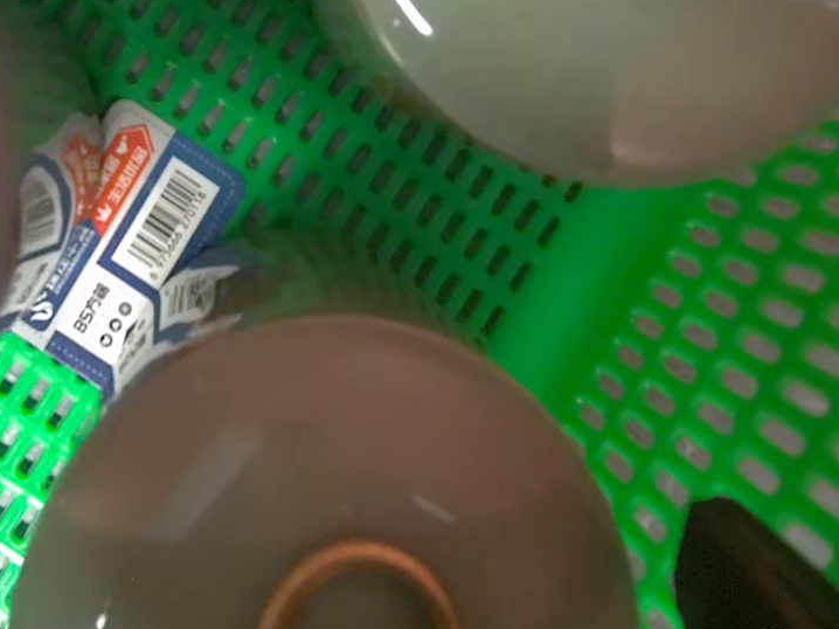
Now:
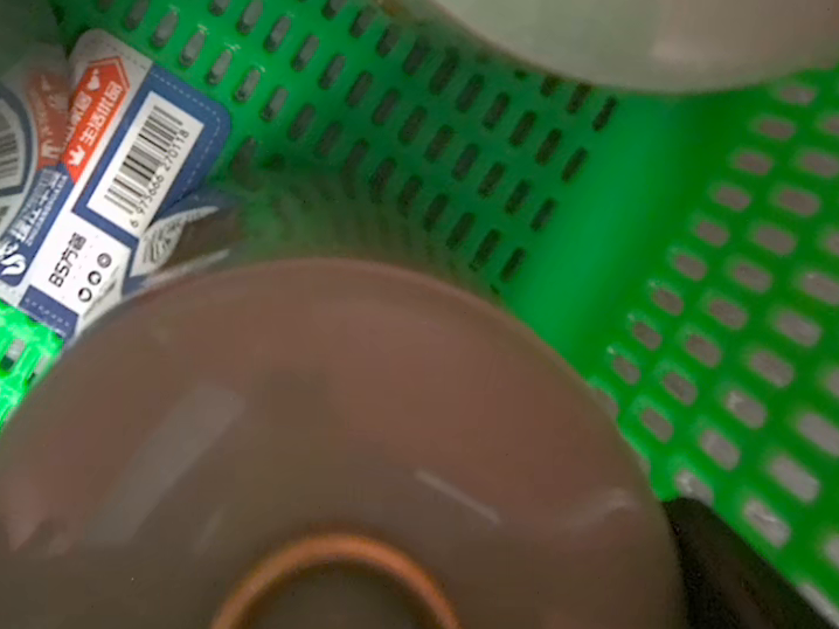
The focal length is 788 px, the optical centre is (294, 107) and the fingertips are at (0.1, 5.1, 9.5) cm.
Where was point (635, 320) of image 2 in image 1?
[602, 374]
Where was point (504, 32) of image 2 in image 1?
[497, 137]
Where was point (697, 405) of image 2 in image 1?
[653, 450]
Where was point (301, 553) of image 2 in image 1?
[335, 556]
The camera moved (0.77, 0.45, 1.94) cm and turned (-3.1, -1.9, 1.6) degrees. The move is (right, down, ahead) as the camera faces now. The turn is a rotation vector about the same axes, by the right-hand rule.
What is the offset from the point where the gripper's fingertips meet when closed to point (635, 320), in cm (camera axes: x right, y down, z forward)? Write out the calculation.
Match in image 1: (602, 374)
Lens distortion: small
Without the rotation = (602, 374) rotated by (3.1, 1.9, -1.6) degrees = (634, 322)
Shift in y = 322 - 320 = 2 px, too small to triangulate
Depth ~ 15.3 cm
Right of the camera ~ 6.6 cm
Down from the camera ~ 3.9 cm
From the fingertips = (right, down, depth) - fingertips = (6.6, 3.9, 15.3) - (0.1, 5.1, 9.5) = (6.5, -1.2, 5.8) cm
Would the fingertips close on that exact spot? no
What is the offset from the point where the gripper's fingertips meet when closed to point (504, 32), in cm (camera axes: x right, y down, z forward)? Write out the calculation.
Match in image 1: (497, 137)
Lens distortion: small, but non-square pixels can throw off triangulation
Depth ~ 8.0 cm
Right of the camera = (x - centre x) * depth / focal length = (504 - 294) * 8.0 / 788 = 2.1 cm
Down from the camera = (y - centre y) * depth / focal length = (32 - 107) * 8.0 / 788 = -0.8 cm
From the fingertips = (right, down, depth) - fingertips = (2.1, -0.8, 8.0) - (0.1, 5.1, 9.5) = (2.0, -5.9, -1.5) cm
Would the fingertips close on that exact spot? no
